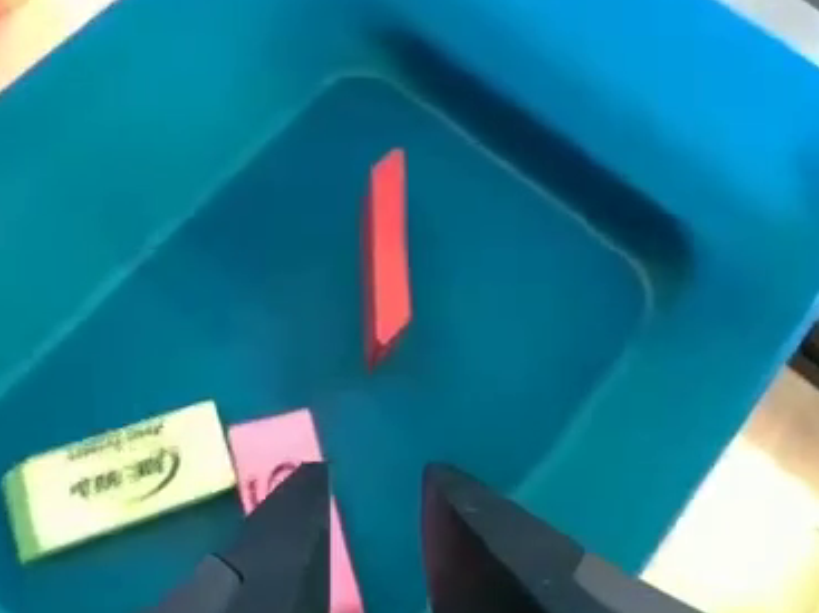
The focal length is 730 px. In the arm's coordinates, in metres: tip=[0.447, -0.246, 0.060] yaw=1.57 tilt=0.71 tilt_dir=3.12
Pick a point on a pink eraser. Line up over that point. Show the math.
Pink eraser: at (275, 444)
Where the gripper would land: (354, 539)
Gap right in the picture ≈ -0.018 m
Gap up in the picture ≈ 0.020 m
Picture right, in the arm's axes = (cos(yaw), sin(yaw)) = (cos(1.57), sin(1.57)) = (0.001, 1.000)
Picture up, in the arm's axes = (-sin(yaw), cos(yaw)) = (-1.000, 0.001)
Move = gap right × picture right + gap up × picture up = -0.018 × (0.001, 1.000) + 0.020 × (-1.000, 0.001) = (-0.020, -0.018) m
Target = tip + move = (0.447, -0.246) + (-0.020, -0.018) = (0.427, -0.264) m
Length of the move = √((-0.020)² + (-0.018)²) = 0.027 m
Already lined up (within 0.02 m)? 0.027 ≥ 0.02, so no
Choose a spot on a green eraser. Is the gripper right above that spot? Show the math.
Green eraser: at (117, 482)
Where the gripper would land: (354, 539)
Gap right in the picture ≈ -0.052 m
Gap up in the picture ≈ 0.010 m
Picture right, in the arm's axes = (cos(yaw), sin(yaw)) = (cos(1.57), sin(1.57)) = (0.001, 1.000)
Picture up, in the arm's axes = (-sin(yaw), cos(yaw)) = (-1.000, 0.001)
Move = gap right × picture right + gap up × picture up = -0.052 × (0.001, 1.000) + 0.010 × (-1.000, 0.001) = (-0.010, -0.052) m
Target = tip + move = (0.447, -0.246) + (-0.010, -0.052) = (0.437, -0.298) m
Length of the move = √((-0.010)² + (-0.052)²) = 0.053 m
Lined up (within 0.02 m)? 0.053 ≥ 0.02, so no
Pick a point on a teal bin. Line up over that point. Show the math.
Teal bin: at (704, 166)
Where the gripper would land: (354, 539)
Gap right in the picture ≈ 0.074 m
Gap up in the picture ≈ 0.076 m
Picture right, in the arm's axes = (cos(yaw), sin(yaw)) = (cos(1.57), sin(1.57)) = (0.001, 1.000)
Picture up, in the arm's axes = (-sin(yaw), cos(yaw)) = (-1.000, 0.001)
Move = gap right × picture right + gap up × picture up = 0.074 × (0.001, 1.000) + 0.076 × (-1.000, 0.001) = (-0.076, 0.074) m
Target = tip + move = (0.447, -0.246) + (-0.076, 0.074) = (0.371, -0.172) m
Length of the move = √((-0.076)² + 0.074²) = 0.106 m
Already lined up (within 0.02 m)? 0.106 ≥ 0.02, so no
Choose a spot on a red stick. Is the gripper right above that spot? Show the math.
Red stick: at (384, 255)
Where the gripper would land: (354, 539)
Gap right in the picture ≈ 0.006 m
Gap up in the picture ≈ 0.060 m
Picture right, in the arm's axes = (cos(yaw), sin(yaw)) = (cos(1.57), sin(1.57)) = (0.001, 1.000)
Picture up, in the arm's axes = (-sin(yaw), cos(yaw)) = (-1.000, 0.001)
Move = gap right × picture right + gap up × picture up = 0.006 × (0.001, 1.000) + 0.060 × (-1.000, 0.001) = (-0.060, 0.006) m
Target = tip + move = (0.447, -0.246) + (-0.060, 0.006) = (0.387, -0.240) m
Length of the move = √((-0.060)² + 0.006²) = 0.060 m
Lined up (within 0.02 m)? 0.060 ≥ 0.02, so no
